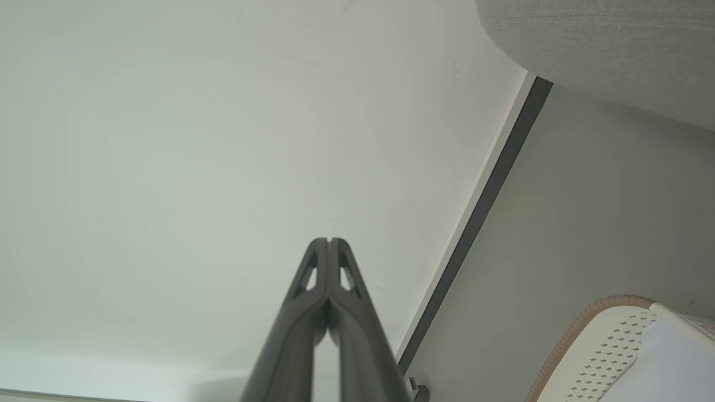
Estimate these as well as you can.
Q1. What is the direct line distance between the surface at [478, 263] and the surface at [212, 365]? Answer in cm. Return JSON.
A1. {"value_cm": 85.8}

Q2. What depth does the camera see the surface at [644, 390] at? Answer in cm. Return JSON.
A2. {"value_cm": 37.6}

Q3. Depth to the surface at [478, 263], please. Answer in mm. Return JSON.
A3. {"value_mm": 817}

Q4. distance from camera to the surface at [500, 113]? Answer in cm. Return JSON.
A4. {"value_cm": 69.8}

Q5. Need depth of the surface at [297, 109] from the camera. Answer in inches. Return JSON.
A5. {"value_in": 25.1}

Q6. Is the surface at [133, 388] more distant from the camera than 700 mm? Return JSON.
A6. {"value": true}

